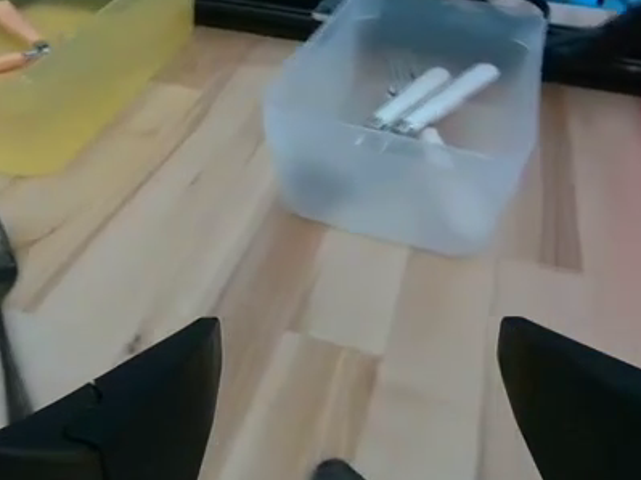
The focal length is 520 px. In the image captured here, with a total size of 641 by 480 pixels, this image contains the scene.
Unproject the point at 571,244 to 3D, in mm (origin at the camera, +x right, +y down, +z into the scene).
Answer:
(133, 3, 277)

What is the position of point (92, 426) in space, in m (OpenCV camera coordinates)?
(-0.028, 0.022, 0.062)

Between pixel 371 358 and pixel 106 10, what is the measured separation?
0.268 metres

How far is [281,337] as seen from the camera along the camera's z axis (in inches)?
8.92

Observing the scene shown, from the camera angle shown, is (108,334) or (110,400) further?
(108,334)

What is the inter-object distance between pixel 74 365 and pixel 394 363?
13.3 centimetres

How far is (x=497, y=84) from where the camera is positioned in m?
0.350

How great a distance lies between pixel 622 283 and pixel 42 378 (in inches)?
10.61

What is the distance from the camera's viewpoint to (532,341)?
93 mm

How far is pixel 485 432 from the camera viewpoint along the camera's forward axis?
0.651 feet

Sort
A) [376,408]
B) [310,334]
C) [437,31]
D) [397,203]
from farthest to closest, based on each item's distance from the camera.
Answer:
1. [437,31]
2. [397,203]
3. [310,334]
4. [376,408]

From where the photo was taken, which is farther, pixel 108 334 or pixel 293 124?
pixel 293 124

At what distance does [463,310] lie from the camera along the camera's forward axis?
241mm

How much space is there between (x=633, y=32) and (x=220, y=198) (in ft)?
1.074

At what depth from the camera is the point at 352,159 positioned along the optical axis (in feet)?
0.808

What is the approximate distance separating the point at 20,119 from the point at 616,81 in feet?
1.340

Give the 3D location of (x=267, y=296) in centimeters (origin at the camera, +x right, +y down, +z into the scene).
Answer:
(-2.5, 2.6, 24.3)

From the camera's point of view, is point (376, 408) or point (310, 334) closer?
point (376, 408)

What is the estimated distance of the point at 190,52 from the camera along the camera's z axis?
1.402ft

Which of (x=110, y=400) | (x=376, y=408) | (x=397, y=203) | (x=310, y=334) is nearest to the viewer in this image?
(x=110, y=400)

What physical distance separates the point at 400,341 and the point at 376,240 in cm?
6.4

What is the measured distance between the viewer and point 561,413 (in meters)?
0.084

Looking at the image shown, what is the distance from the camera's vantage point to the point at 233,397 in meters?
0.205
